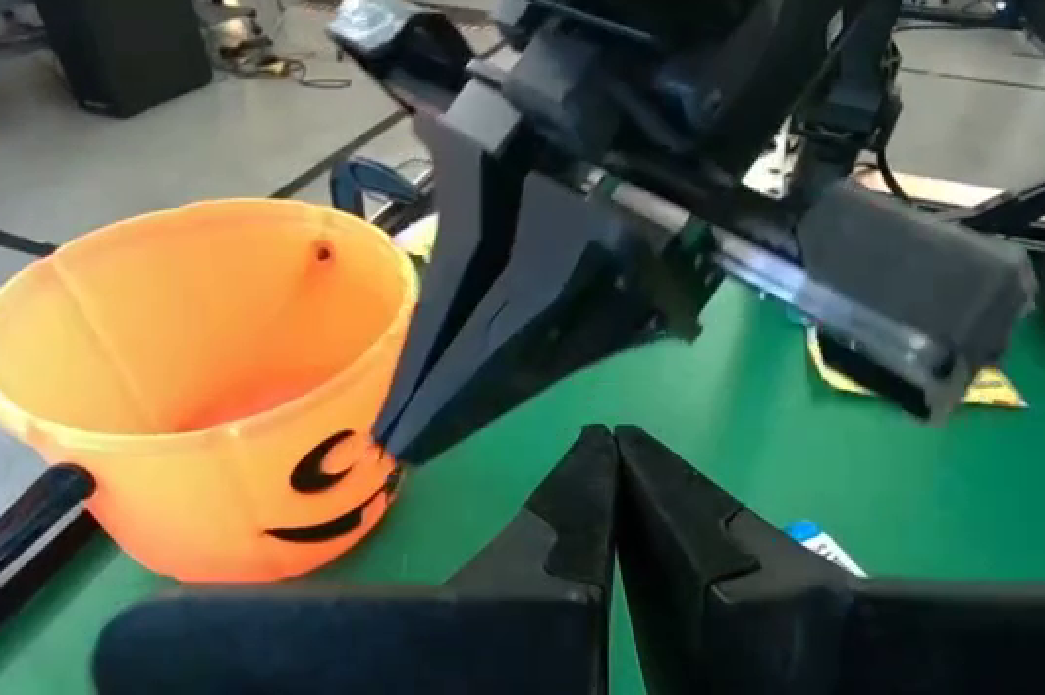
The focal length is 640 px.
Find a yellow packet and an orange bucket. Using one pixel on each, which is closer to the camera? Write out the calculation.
Yellow packet: pixel (990, 393), depth ≈ 44.6 cm
Orange bucket: pixel (187, 344), depth ≈ 35.8 cm
Compare the depths: 35.8 < 44.6
Answer: orange bucket
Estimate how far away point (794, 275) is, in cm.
11.7
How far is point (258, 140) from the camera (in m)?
2.824
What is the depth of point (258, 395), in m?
0.390
